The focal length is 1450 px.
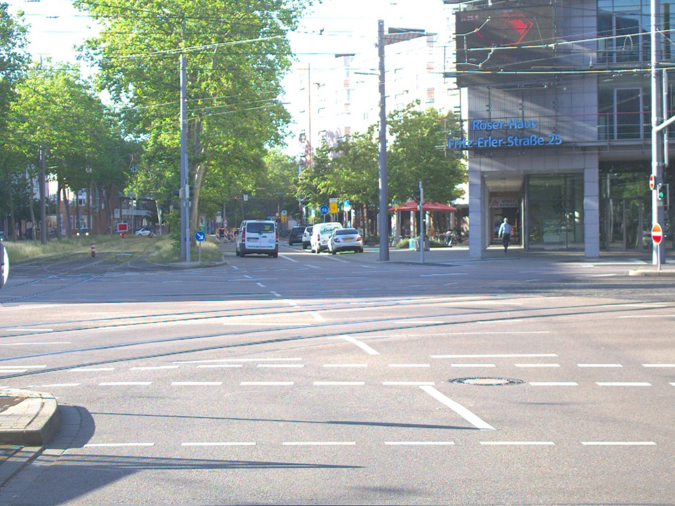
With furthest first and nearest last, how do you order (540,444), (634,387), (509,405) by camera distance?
(634,387)
(509,405)
(540,444)

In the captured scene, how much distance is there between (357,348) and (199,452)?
855 centimetres

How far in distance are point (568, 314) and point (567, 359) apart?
817 centimetres

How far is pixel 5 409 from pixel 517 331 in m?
10.8

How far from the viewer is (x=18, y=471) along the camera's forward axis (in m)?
9.09

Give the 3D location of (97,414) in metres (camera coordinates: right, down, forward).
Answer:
(-1.98, 1.33, 11.92)

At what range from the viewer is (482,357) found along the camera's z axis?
17.0 metres

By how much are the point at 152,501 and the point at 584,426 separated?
14.1 feet

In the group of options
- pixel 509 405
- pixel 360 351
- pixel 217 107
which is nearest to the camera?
pixel 509 405

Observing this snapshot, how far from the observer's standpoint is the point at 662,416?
1193cm

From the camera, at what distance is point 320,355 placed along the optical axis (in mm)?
17482

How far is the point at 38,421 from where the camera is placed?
34.9 ft

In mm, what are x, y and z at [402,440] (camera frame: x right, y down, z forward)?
(469, 1353, 10480)

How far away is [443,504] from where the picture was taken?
26.7ft

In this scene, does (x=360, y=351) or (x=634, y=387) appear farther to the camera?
(x=360, y=351)

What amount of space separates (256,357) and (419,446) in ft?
23.6

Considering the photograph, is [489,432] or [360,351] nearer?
[489,432]

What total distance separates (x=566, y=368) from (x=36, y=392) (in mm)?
5736

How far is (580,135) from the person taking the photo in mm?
63090

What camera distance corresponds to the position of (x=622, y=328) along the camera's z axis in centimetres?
2110

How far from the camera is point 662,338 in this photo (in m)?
19.4

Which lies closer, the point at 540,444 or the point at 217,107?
the point at 540,444

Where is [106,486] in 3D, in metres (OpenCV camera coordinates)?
(-1.38, 1.39, 8.65)
